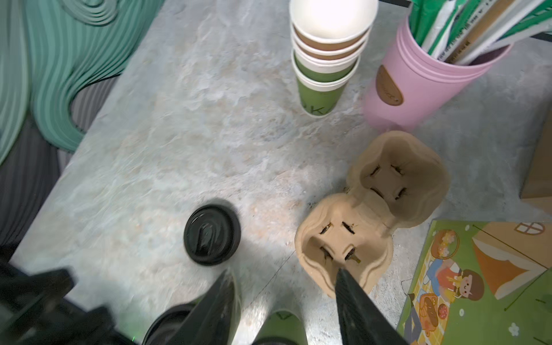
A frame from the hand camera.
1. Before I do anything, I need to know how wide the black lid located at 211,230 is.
Around 87 millimetres across.
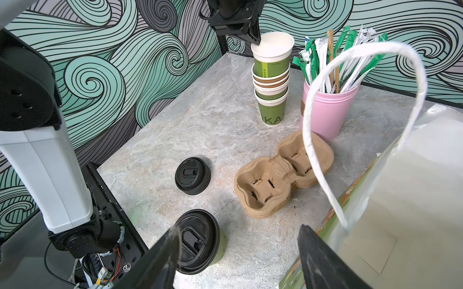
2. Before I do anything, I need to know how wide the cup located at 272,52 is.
Around 73 millimetres across.
